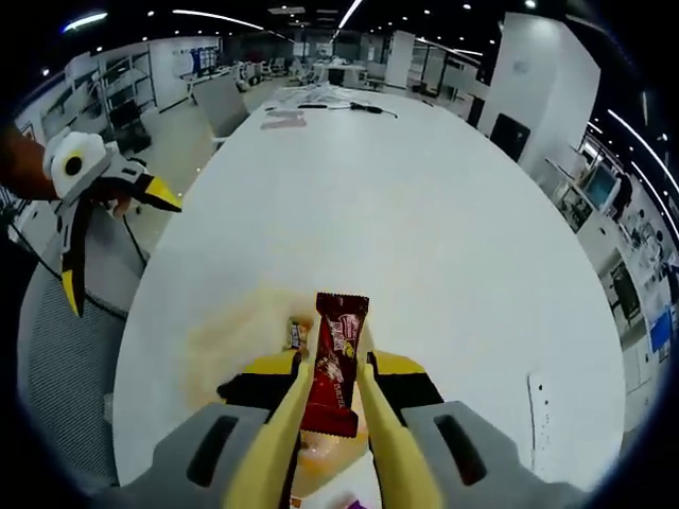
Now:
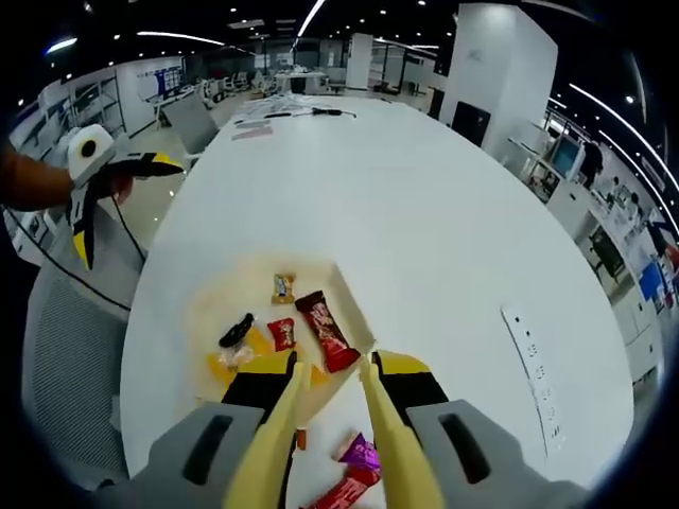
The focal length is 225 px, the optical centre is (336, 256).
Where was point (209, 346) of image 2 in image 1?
[206, 388]
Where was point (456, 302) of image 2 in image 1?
[487, 364]
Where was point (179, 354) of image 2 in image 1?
[174, 387]
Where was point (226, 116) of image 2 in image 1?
[259, 101]
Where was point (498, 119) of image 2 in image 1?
[537, 137]
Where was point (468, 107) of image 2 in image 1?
[509, 120]
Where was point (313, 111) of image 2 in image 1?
[351, 106]
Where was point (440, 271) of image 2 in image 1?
[477, 326]
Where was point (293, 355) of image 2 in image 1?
on the gripper
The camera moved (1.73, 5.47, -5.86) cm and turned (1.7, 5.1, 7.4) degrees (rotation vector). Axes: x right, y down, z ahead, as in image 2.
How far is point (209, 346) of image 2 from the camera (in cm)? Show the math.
Match in image 1: (206, 388)
Lens distortion: too large to triangulate
Depth ~ 21.7 cm
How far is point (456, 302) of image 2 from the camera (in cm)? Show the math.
Match in image 1: (487, 364)
Lens distortion: too large to triangulate
Depth ~ 28.9 cm
